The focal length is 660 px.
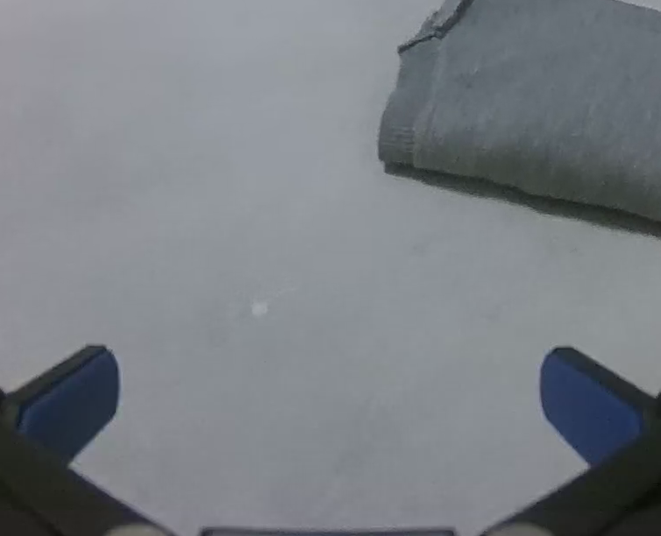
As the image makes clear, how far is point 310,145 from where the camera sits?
37.7 centimetres

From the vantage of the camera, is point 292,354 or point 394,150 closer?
point 292,354

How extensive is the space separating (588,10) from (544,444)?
25.4cm

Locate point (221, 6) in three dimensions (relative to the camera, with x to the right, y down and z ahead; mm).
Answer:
(-85, -200, 473)

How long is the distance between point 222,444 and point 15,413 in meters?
0.190

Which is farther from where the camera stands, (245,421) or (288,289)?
(288,289)

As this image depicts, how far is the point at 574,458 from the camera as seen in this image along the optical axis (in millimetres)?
261

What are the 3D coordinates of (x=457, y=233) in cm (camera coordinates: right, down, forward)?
(6.5, -1.7, 33.3)

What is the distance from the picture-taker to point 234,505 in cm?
25.9

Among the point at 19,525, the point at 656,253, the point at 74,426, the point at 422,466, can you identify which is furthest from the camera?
the point at 656,253

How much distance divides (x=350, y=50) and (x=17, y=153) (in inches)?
9.29

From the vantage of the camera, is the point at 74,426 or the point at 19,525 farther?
the point at 74,426

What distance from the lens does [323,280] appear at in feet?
1.062

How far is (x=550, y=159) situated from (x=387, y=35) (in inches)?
6.81

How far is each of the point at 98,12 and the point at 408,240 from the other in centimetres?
33.9

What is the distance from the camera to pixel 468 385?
0.286 m

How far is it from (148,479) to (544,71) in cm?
28.5

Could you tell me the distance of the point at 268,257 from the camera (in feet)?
1.097

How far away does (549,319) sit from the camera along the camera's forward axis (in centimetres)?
30.0

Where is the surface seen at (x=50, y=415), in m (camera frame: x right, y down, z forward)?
(-0.048, 0.026, 0.104)

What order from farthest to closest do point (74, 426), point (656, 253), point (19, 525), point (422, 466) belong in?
point (656, 253) → point (422, 466) → point (74, 426) → point (19, 525)

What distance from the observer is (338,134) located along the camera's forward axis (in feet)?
1.247

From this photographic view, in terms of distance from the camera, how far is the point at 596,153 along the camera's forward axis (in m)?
0.307
